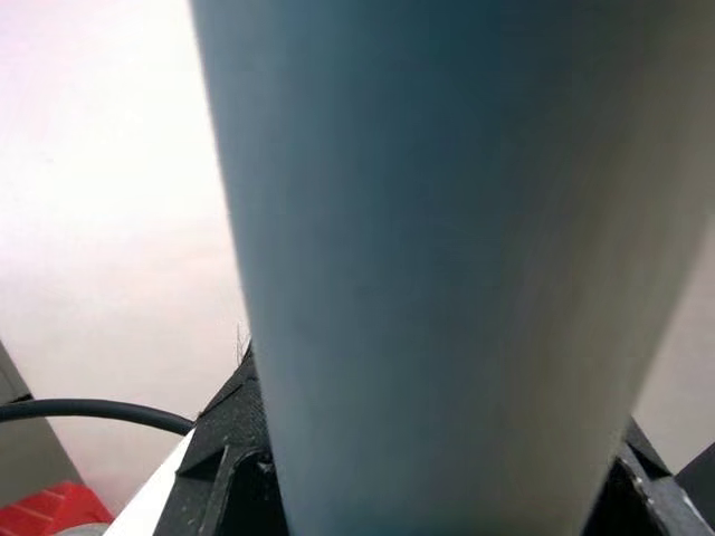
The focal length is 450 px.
Camera-to-point at (611, 139) range, in centimetres?
Answer: In camera coordinates, the point at (611, 139) has a depth of 4.2cm.
I'd like the distance from the camera to the point at (525, 184). (Unit: centimetres)
Answer: Looking through the camera, the point at (525, 184) is about 4.2cm away.
I'd like the distance from the camera to the point at (447, 256). (Unit: centimetres)
Answer: From the viewpoint of this photo, the point at (447, 256) is 4.5cm away.
Depth to the point at (492, 409), please. (Unit: centimetres)
Answer: The camera sees the point at (492, 409) at a depth of 5.3cm.
How far apart are the point at (492, 409) and the point at (525, 184) in real space, point to point, in centimetres?
Answer: The point at (525, 184) lies at a distance from the point at (492, 409) of about 2.7cm.
Give me the depth of the point at (647, 209). (Unit: centimetres)
Answer: The z-distance from the camera to the point at (647, 209) is 4.7cm.
What is the true 3D distance from the point at (611, 139) to the point at (336, 414), in centimetres?
Answer: Straight-line distance, the point at (611, 139) to the point at (336, 414): 4.3cm.
How far is the point at (336, 414) from me, looking through this camera, in centimetres?
Answer: The camera is separated from the point at (336, 414) by 5.6cm.
